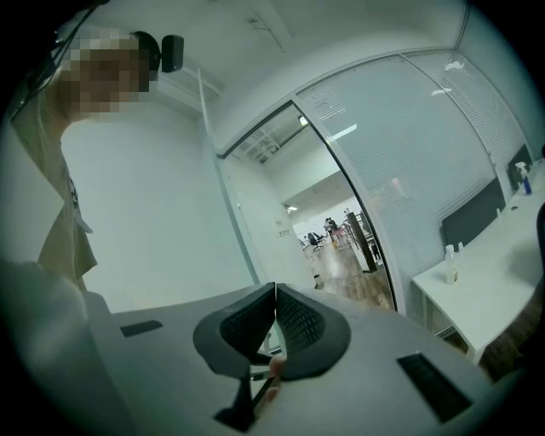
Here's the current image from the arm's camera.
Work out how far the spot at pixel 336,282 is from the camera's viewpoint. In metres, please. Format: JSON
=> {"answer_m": 2.46}
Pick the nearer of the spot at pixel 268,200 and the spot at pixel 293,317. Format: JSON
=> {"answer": "spot at pixel 293,317"}
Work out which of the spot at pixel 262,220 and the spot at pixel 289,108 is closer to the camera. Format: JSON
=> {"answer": "spot at pixel 289,108"}
